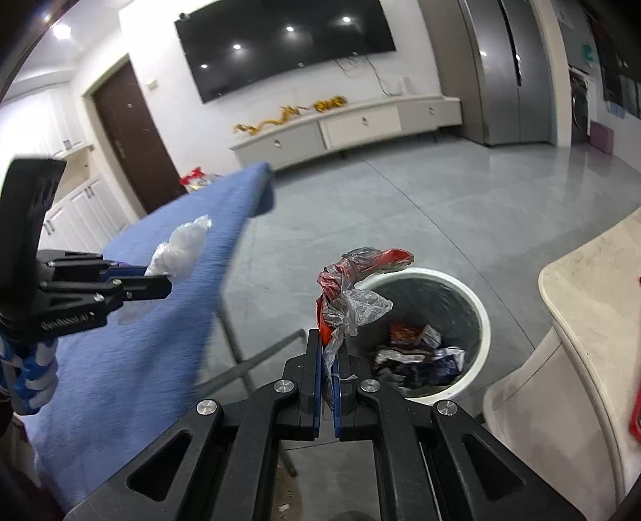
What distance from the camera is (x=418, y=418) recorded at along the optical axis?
0.066 m

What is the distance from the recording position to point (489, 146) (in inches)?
55.89

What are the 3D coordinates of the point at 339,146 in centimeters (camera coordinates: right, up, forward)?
(10.0, 90.3, 159.9)

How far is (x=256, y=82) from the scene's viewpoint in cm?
138.7

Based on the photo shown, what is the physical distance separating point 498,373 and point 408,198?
88.2 cm

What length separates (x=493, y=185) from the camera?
101.8cm

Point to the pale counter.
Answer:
[593, 305]

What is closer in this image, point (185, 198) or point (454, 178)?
point (185, 198)

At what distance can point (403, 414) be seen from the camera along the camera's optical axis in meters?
0.063

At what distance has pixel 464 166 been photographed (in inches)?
48.94

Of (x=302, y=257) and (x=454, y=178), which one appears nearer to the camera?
(x=302, y=257)

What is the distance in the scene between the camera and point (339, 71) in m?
1.427

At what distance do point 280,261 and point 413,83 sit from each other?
73.63 inches

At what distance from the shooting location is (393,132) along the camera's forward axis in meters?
1.565

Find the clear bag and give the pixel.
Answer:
(180,249)

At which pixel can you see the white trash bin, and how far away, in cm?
(479, 317), 31.6 cm

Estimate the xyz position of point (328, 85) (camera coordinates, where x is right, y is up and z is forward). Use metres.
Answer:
(0.019, 1.437, 1.496)

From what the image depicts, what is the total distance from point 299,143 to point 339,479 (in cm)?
177.1

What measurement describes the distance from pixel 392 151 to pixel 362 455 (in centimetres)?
184.4

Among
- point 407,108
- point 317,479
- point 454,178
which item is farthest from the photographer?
point 407,108
